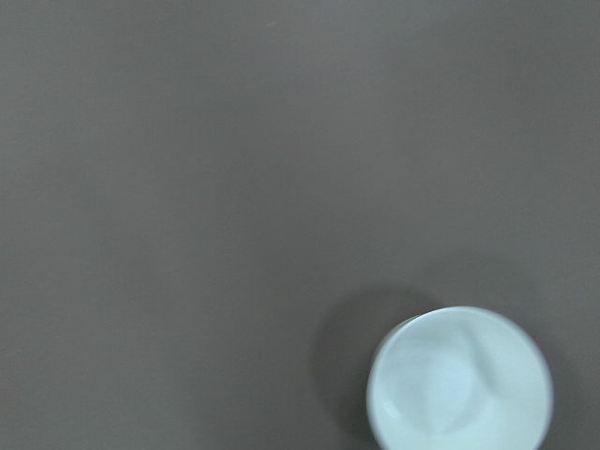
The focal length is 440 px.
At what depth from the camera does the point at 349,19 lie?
33.0cm

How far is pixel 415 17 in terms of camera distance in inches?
13.04

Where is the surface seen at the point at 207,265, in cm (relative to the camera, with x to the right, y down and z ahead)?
(-6.9, 2.8, 32.5)

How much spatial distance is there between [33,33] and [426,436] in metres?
0.413

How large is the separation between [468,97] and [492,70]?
2.8cm

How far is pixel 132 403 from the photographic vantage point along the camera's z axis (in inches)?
12.68

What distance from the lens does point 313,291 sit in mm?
326

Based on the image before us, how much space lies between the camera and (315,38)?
0.329 metres

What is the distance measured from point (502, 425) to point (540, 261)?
12.3 centimetres

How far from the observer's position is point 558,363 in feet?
1.076

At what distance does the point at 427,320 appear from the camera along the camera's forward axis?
0.312 meters

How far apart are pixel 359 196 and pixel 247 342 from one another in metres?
0.138

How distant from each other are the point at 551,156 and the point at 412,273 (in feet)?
0.456

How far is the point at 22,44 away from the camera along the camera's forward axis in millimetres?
324

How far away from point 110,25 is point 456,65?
0.861ft

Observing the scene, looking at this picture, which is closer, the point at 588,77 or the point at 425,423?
the point at 425,423

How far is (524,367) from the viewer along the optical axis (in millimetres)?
306

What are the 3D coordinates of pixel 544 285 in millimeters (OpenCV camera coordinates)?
(184, 44, 329)

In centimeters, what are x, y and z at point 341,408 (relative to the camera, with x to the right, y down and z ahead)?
(3.1, 13.5, 32.5)
